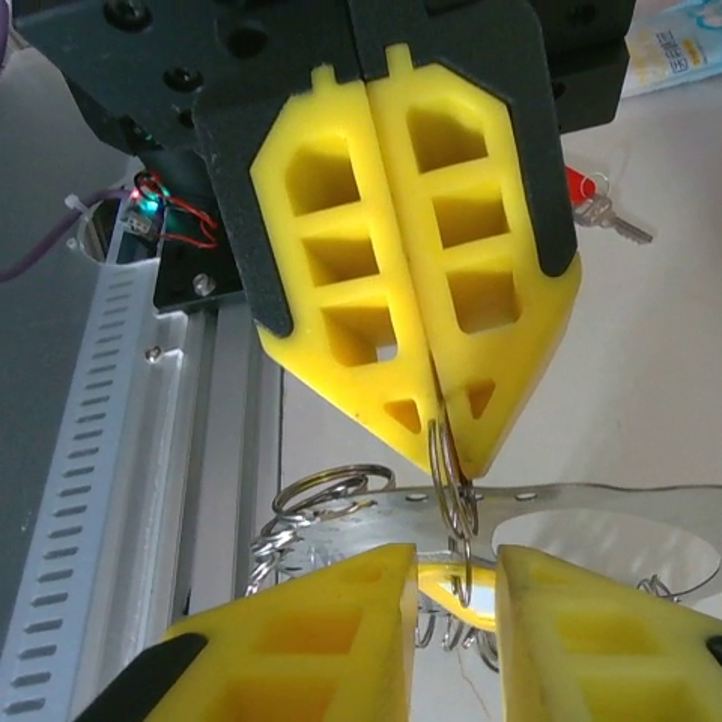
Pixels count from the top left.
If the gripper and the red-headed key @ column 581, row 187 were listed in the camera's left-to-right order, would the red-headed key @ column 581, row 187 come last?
yes
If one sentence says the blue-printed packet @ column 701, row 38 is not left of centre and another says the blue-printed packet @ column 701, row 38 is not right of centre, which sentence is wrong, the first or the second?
the second
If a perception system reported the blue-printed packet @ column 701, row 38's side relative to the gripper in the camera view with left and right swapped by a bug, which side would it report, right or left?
left
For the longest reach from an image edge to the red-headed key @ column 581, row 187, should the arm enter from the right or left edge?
left
